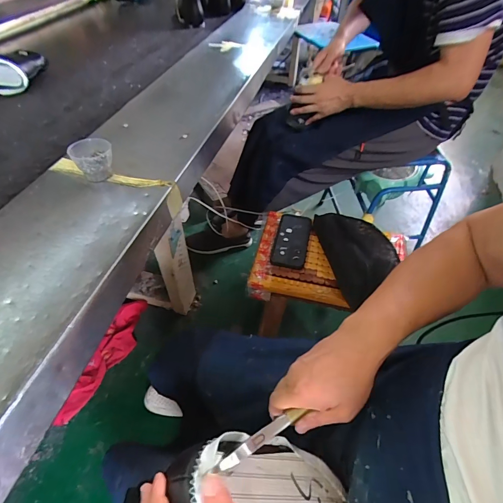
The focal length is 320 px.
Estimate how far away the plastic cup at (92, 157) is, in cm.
52.8
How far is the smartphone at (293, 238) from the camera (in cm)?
78.0
